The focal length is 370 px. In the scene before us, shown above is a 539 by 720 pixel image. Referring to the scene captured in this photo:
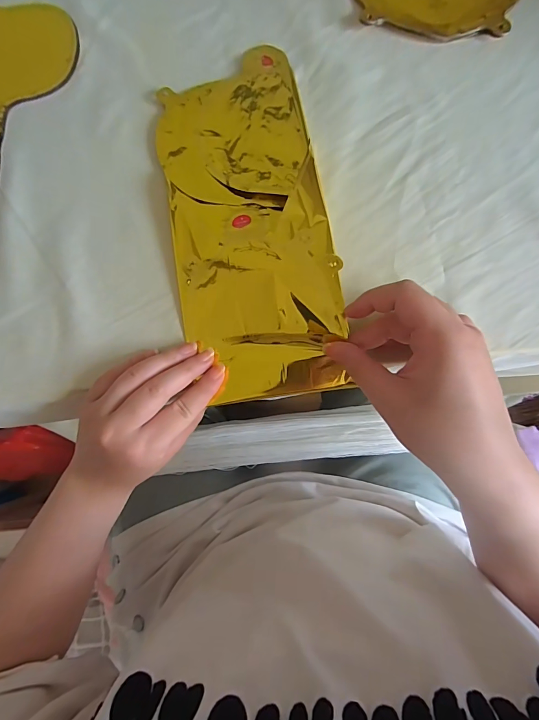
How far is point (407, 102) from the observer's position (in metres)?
0.299

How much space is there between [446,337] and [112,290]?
24.5cm

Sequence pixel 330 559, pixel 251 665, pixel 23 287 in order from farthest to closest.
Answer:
1. pixel 330 559
2. pixel 23 287
3. pixel 251 665

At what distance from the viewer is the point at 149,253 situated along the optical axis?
0.294 metres

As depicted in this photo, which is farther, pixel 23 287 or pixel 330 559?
pixel 330 559

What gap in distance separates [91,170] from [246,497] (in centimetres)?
38.6

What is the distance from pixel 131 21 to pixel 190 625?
0.521 m

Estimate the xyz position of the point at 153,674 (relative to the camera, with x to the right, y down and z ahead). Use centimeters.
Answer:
(-8.0, 21.8, 25.3)

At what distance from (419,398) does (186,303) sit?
0.181 m

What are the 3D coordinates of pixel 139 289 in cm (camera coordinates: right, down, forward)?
(-10.4, -5.6, 29.2)

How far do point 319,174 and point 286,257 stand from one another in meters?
0.083

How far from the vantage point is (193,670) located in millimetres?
250

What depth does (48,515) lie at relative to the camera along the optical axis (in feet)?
1.006

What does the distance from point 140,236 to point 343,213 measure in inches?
6.41

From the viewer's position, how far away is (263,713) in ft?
0.727

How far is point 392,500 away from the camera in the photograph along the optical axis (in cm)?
42.6

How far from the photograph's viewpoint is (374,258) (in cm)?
28.4

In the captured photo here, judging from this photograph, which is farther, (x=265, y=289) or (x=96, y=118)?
(x=96, y=118)

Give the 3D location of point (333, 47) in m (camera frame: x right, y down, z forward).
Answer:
(0.054, -0.263, 0.308)

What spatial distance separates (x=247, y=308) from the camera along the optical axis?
27.2 cm

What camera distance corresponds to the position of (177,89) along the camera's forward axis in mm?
309

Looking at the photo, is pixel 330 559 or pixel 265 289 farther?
pixel 330 559

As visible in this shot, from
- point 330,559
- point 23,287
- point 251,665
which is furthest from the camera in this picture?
point 330,559
